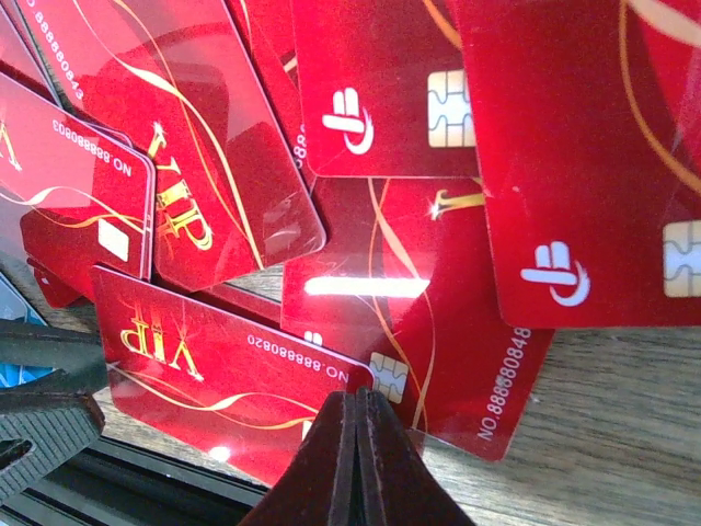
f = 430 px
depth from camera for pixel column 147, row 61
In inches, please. 3.4
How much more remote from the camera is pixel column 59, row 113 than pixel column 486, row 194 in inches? 1.5
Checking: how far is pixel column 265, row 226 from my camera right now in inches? 3.5
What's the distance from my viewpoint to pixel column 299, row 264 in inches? 3.5
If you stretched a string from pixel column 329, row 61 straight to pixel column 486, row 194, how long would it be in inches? 1.3
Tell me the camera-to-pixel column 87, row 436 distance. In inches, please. 4.6
